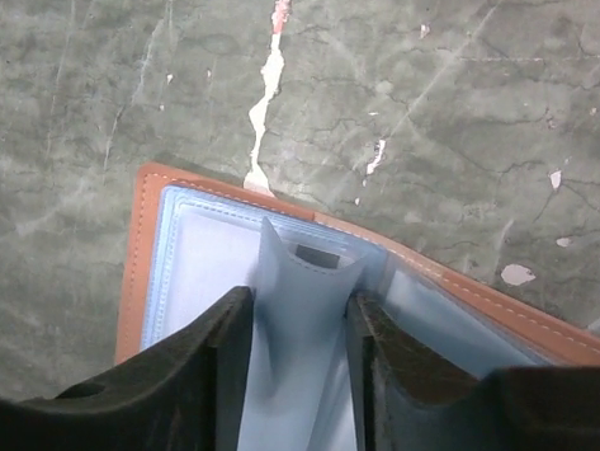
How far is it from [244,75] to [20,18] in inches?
3.11

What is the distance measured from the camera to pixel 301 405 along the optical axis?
0.516ft

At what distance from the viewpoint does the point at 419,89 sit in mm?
134

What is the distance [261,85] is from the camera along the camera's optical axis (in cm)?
14.7

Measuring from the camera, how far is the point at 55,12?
160 millimetres

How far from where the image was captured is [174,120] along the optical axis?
0.158 metres

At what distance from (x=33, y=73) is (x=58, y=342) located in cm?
10.3

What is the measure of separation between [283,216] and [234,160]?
0.077 ft

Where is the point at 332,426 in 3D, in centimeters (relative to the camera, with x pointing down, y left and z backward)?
(6.4, -1.1, -15.8)

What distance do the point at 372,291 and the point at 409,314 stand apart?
13 millimetres

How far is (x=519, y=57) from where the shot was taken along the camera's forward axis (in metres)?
0.125

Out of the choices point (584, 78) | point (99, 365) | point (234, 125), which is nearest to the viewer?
point (584, 78)

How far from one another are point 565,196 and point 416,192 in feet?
0.129

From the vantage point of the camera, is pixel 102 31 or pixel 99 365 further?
pixel 99 365

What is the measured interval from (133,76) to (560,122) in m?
0.125

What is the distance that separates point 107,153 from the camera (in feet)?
0.555

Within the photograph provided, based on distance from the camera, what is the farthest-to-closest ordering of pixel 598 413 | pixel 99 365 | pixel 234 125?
pixel 99 365 → pixel 234 125 → pixel 598 413

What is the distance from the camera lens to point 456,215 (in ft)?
0.460

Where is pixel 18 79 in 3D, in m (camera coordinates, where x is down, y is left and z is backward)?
(-0.049, 0.095, -0.171)

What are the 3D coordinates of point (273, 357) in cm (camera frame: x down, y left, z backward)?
(4.1, 0.8, -15.5)

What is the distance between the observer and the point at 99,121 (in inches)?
6.56

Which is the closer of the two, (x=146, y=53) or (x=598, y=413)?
(x=598, y=413)
